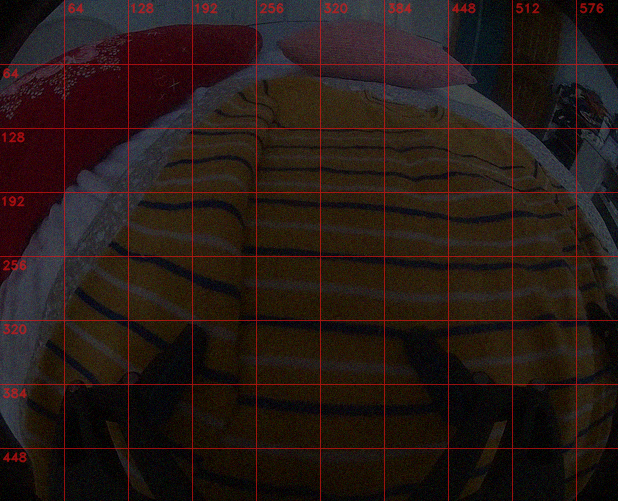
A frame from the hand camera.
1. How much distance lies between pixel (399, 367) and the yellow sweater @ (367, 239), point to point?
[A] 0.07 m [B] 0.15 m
A
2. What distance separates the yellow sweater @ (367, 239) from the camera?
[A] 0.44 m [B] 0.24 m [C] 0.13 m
C
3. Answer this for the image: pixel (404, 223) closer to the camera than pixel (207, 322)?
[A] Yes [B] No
B
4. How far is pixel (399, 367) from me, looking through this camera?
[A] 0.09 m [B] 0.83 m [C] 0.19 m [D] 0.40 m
A
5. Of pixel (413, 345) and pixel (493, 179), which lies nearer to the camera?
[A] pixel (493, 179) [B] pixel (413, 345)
B
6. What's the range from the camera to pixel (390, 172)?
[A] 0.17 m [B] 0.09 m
A
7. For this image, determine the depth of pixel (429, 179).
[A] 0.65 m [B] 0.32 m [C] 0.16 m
C
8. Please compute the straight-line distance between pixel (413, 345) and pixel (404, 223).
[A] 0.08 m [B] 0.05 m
A
